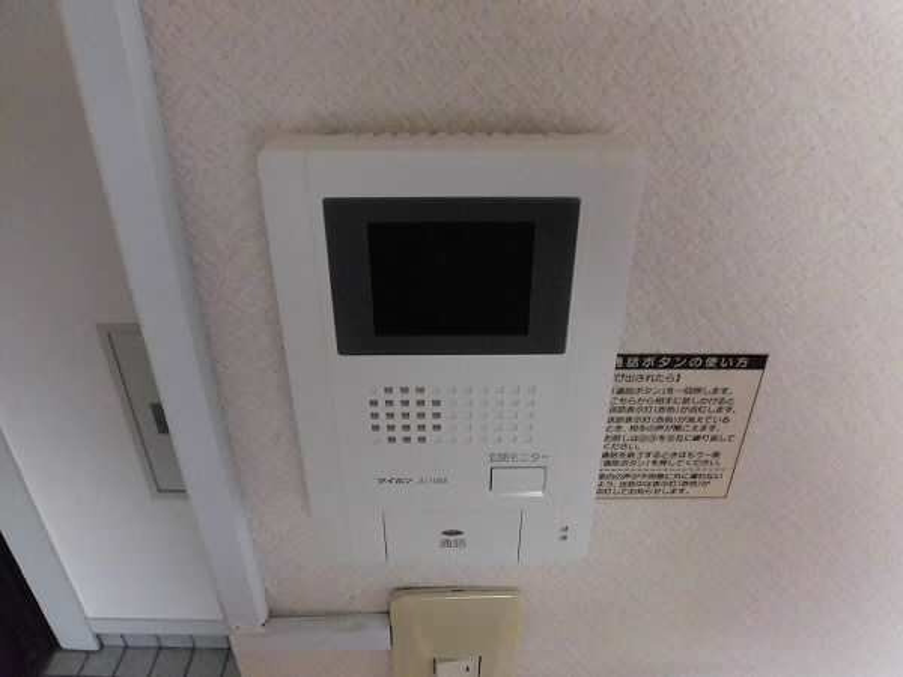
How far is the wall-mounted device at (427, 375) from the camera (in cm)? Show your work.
Edge pixels: (449, 135), (449, 563)
Actual span ≈ 16.4 cm
Apparent span = 563 - 135 = 428 px
Focal length ≈ 630 px
Distance from the camera = focal length × actual span / apparent span = 630 × 16.4 / 428 = 24.1 cm
